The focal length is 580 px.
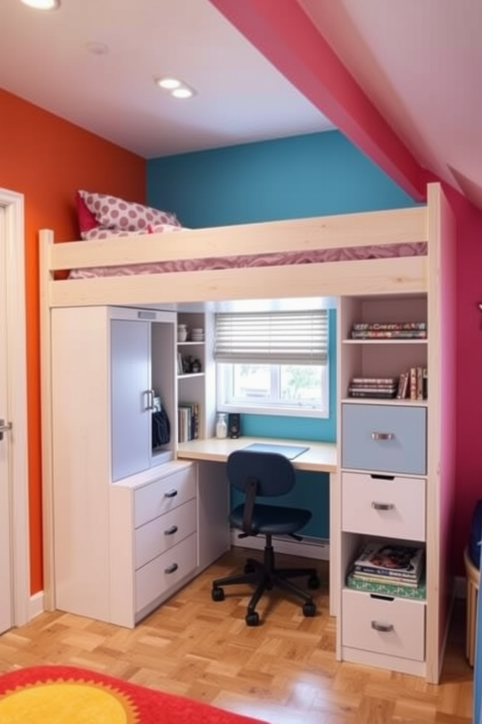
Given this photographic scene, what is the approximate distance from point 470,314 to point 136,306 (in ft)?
5.78

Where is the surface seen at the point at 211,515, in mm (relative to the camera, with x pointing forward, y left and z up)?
(3627, 185, -960)

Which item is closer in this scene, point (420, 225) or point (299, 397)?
point (420, 225)

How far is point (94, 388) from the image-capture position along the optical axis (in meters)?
2.93

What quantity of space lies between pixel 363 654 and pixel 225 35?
2.71 m

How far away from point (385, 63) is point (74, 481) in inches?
93.8

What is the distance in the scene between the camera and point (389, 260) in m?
2.40

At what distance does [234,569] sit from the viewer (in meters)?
3.58

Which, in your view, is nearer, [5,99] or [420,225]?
[420,225]

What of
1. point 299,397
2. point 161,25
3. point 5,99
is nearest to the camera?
point 161,25

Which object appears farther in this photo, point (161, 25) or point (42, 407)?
point (42, 407)

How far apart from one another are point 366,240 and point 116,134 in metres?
1.89

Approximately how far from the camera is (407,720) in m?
2.17

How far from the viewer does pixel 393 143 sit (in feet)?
7.88

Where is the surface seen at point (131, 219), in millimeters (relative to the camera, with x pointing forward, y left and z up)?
(3180, 603, 785)

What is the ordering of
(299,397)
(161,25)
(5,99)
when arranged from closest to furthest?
(161,25) → (5,99) → (299,397)

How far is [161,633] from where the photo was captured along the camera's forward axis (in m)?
2.82

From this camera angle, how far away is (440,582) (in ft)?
8.18

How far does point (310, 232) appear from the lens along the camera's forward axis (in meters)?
2.51

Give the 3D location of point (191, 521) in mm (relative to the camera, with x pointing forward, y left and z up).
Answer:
(3400, 290, -940)

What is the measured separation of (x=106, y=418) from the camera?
290 centimetres

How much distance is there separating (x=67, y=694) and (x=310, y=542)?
2.22 meters

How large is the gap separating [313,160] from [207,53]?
3.70 ft
